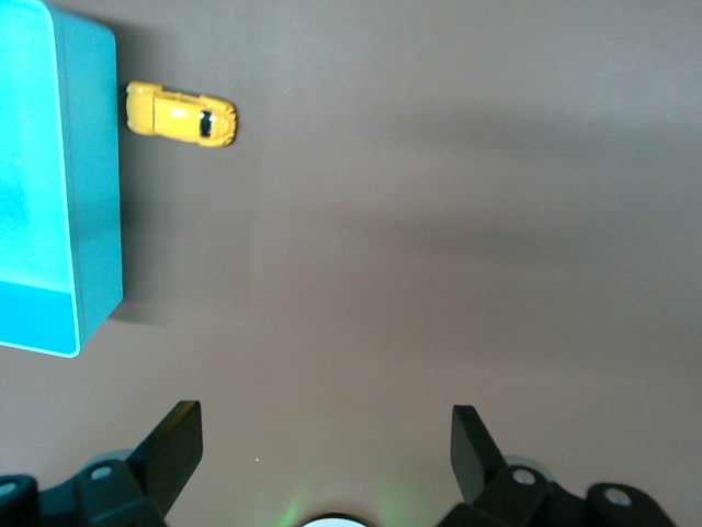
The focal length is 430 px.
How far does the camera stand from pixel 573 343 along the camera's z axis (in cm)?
50.8

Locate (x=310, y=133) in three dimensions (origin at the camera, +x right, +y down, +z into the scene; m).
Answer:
(-0.044, -0.137, 0.431)

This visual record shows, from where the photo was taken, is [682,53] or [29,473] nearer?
[682,53]

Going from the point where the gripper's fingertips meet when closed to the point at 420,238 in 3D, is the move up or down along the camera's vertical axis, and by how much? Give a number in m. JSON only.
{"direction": "up", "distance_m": 0.094}

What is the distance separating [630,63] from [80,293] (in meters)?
0.570

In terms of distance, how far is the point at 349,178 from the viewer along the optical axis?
44.6 centimetres

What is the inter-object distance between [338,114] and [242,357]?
0.317 metres

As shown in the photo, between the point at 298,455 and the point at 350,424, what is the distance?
0.095 metres

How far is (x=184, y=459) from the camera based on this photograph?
5.32 inches

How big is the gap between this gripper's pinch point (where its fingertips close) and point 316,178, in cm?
32.5

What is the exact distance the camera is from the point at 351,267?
1.588 ft

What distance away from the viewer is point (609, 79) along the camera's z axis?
39.7 centimetres

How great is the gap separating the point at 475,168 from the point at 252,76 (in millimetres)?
240

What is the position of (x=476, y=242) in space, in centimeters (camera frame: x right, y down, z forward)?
(13.4, -2.9, 46.5)

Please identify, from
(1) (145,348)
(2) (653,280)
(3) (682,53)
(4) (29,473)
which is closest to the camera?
(3) (682,53)

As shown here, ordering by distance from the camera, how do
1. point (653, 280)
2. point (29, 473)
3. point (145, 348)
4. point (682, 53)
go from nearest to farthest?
point (682, 53)
point (653, 280)
point (145, 348)
point (29, 473)

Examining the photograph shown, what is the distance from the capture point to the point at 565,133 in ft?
1.370

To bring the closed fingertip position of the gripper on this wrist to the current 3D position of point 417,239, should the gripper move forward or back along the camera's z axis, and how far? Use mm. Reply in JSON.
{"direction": "forward", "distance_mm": 303}

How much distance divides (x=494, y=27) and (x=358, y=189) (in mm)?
195

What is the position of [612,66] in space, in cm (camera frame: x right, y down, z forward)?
(24.1, -18.8, 39.3)

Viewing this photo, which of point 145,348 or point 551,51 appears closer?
point 551,51

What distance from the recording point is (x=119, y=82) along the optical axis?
1.389 ft

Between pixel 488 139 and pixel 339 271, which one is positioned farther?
pixel 339 271

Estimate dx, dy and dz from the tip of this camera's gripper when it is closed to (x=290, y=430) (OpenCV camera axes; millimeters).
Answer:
(-78, 161, 418)

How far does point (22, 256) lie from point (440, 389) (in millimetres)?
532

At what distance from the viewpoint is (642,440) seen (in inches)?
22.02

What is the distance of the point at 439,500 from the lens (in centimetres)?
62.0
